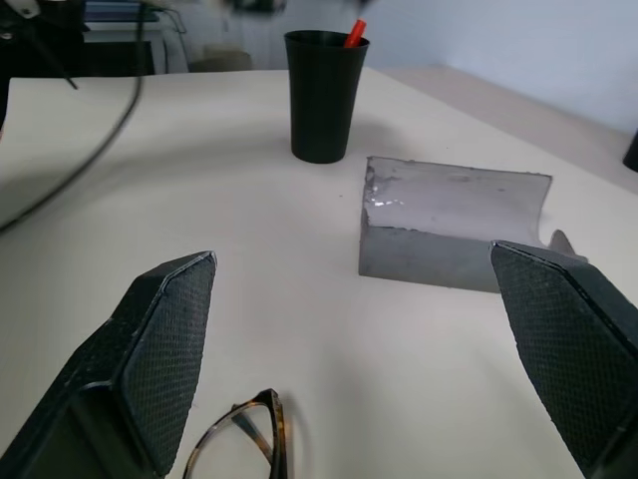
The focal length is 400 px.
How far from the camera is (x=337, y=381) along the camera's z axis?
0.203 metres

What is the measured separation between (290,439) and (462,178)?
0.788ft

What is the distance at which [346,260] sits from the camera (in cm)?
28.5

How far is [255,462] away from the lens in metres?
0.169

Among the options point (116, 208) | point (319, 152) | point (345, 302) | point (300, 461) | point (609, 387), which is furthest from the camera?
point (319, 152)

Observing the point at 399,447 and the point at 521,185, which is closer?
the point at 399,447

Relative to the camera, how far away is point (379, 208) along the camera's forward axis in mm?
334

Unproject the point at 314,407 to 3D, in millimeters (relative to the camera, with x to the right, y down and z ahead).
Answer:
(0, 82, 191)

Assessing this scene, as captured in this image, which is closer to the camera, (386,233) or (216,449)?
(216,449)

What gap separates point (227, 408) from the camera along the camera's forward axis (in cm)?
18.8

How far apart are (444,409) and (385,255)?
10.3 cm

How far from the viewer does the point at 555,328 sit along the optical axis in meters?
0.074

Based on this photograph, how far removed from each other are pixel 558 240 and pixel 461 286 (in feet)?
0.302

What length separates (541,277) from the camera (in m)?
0.079

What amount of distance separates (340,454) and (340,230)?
17.5cm

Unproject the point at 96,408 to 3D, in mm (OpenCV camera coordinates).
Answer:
(-31, 24, 56)

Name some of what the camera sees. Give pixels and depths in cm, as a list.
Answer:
- tapered black plastic cup (324,95): 36.2 cm

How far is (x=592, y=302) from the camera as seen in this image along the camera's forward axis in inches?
2.61
